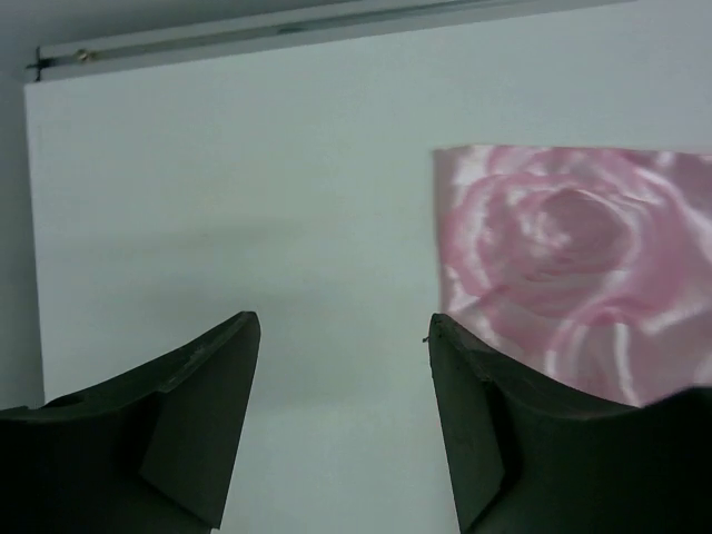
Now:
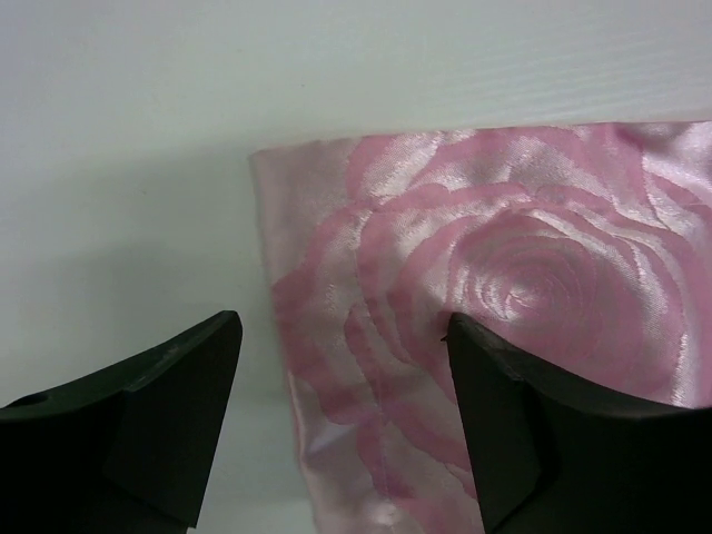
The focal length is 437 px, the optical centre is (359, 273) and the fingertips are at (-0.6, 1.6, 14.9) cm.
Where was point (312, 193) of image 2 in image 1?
[465, 170]
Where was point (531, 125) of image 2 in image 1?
[580, 146]
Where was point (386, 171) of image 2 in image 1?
[505, 162]
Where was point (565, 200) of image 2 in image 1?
[596, 185]
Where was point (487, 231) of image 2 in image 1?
[554, 197]
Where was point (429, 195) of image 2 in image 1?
[525, 177]
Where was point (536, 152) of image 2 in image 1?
[582, 160]
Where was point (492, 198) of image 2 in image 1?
[558, 181]
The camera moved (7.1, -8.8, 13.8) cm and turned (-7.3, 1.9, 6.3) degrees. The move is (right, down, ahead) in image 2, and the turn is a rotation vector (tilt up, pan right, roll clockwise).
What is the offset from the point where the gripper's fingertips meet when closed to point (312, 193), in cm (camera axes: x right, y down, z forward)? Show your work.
Match in image 1: (465, 170)
Lens distortion: small
Corrected for the turn = (465, 170) rotated by (7.3, -1.9, -6.3) degrees = (438, 99)
Parallax in x = 438 - 312 = 126 px
Pixels from centre = 438 - 359 = 79 px
Depth = (focal length * move right - pixels from centre * move ahead) / parallax = (437 * 7.1 - 79 * 13.8) / 126 = (3102.7 - 1090.2) / 126 = 2012.5 / 126 = 16.0 cm
Right of the camera = (x - centre x) * depth / focal length = (312 - 359) * 16.0 / 437 = -1.7 cm
Down from the camera = (y - centre y) * depth / focal length = (193 - 273) * 16.0 / 437 = -2.9 cm
From the fingertips = (right, down, depth) - fingertips = (-1.7, -2.9, 16.0) - (-0.6, 1.6, 14.9) = (-1.1, -4.5, 1.1) cm
Between the fingers? no
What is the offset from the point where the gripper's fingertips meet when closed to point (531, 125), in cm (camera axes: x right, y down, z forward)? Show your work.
Match in image 1: (580, 146)
Lens distortion: small
Corrected for the turn = (580, 146) rotated by (7.3, -1.9, -6.3) degrees = (554, 62)
Parallax in y = 62 - 125 = -63 px
Pixels from centre = 62 - 273 = -211 px
Depth = (focal length * move down - pixels from centre * move ahead) / parallax = (437 * (-8.8) - (-211) * 13.8) / (-63) = (-3845.6 - (-2911.8)) / (-63) = -933.8 / (-63) = 14.8 cm
Right of the camera = (x - centre x) * depth / focal length = (531 - 359) * 14.8 / 437 = 5.8 cm
Down from the camera = (y - centre y) * depth / focal length = (125 - 273) * 14.8 / 437 = -5.0 cm
From the fingertips = (right, down, depth) - fingertips = (5.8, -5.0, 14.8) - (-0.6, 1.6, 14.9) = (6.4, -6.6, -0.1) cm
Between the fingers? no
